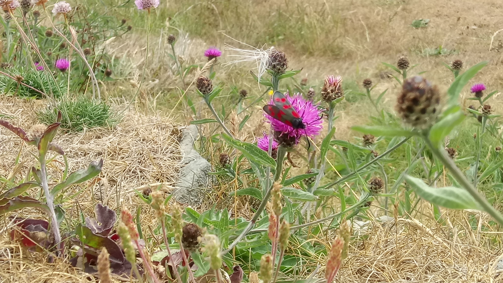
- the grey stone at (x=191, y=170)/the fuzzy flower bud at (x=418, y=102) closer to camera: fuzzy flower bud
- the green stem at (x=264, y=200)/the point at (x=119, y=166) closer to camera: green stem at (x=264, y=200)
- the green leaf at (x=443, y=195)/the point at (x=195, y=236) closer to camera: green leaf at (x=443, y=195)
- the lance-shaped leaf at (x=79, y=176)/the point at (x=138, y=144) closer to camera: lance-shaped leaf at (x=79, y=176)
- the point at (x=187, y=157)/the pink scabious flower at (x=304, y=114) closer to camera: pink scabious flower at (x=304, y=114)
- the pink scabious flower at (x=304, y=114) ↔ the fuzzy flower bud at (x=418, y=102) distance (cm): 16.3
